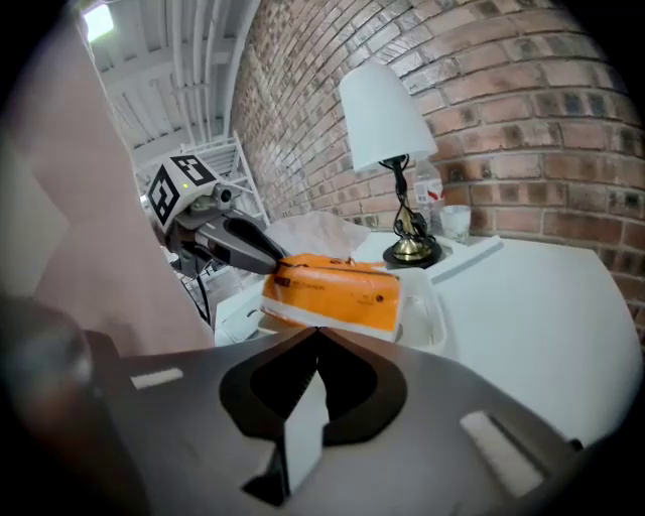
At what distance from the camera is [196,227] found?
134 mm

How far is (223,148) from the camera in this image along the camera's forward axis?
127.8cm

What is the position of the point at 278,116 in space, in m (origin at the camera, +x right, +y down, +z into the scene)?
(-0.258, -0.807, 0.687)

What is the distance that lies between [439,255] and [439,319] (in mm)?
145

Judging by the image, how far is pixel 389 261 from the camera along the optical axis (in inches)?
11.83

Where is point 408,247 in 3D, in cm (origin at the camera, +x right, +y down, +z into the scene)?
(17.2, -1.4, 28.1)

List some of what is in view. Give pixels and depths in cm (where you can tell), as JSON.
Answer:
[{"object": "tissue pack", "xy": [337, 291]}, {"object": "container", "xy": [433, 314], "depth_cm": 17.0}]

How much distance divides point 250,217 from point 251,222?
0.62 inches

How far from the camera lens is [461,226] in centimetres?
24.9

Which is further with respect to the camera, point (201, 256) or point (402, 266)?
point (402, 266)

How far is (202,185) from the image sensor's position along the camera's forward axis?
14.2 centimetres

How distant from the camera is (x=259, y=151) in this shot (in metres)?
1.102

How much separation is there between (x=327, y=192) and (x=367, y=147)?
0.511m

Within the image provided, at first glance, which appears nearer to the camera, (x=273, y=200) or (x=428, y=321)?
(x=428, y=321)

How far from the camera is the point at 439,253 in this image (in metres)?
0.254

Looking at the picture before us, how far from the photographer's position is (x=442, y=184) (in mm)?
309

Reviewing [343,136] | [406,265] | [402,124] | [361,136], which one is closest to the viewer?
[402,124]

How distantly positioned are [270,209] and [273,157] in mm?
604
